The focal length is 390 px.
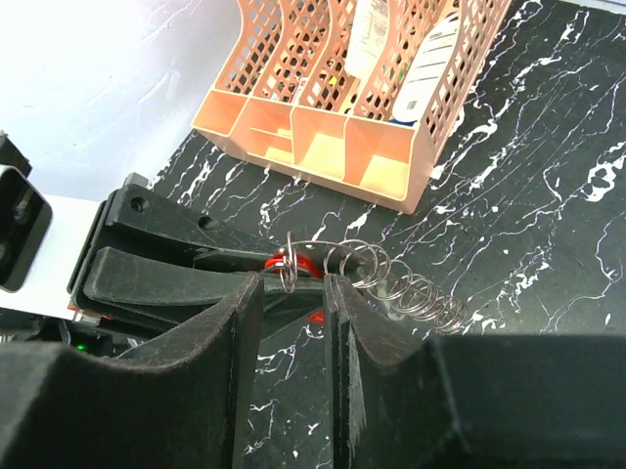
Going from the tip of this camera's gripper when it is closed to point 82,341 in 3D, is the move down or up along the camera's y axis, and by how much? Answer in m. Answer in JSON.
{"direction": "down", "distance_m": 0.059}

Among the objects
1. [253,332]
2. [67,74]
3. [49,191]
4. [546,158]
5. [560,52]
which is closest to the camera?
[253,332]

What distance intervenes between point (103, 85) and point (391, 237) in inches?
19.49

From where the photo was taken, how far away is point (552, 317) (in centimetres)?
35.9

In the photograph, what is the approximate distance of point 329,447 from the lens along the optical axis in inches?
16.20

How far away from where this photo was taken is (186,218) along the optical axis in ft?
0.621

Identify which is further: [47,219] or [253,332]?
[47,219]

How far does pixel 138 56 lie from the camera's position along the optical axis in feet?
1.947

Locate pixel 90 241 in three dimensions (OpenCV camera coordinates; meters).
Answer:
(-0.109, 0.002, 0.186)

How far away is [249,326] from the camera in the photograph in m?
0.109

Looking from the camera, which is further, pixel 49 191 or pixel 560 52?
pixel 49 191

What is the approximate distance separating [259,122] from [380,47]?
18.5cm

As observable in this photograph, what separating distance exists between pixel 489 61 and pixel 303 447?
0.509 metres

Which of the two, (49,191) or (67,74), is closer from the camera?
(67,74)

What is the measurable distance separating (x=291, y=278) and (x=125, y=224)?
0.080 meters

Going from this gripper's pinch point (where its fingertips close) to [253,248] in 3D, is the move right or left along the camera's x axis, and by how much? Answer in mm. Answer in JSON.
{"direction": "left", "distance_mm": 21}

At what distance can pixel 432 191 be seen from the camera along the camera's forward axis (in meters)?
0.450

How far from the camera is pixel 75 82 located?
560 mm

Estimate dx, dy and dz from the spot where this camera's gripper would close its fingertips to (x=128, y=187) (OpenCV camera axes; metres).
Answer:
(-0.079, -0.041, 0.032)

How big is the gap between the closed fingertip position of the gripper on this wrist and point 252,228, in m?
0.414

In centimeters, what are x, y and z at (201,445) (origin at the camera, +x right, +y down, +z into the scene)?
(-2.0, 3.6, 6.6)

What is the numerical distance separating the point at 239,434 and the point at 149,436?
51 millimetres

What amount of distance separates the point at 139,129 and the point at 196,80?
13.1 centimetres

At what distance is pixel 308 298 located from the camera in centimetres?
19.1

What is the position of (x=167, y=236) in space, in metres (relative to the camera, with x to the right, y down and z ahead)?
(-0.069, -0.001, 0.182)

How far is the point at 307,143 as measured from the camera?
0.512 metres

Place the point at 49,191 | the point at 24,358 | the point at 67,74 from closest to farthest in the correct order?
1. the point at 24,358
2. the point at 67,74
3. the point at 49,191
